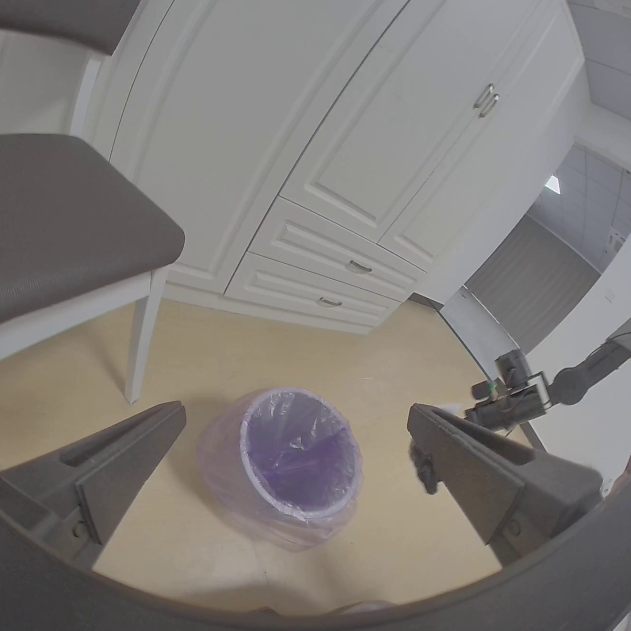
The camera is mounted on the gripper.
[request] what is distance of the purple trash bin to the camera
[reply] Roughly 0.428 m.
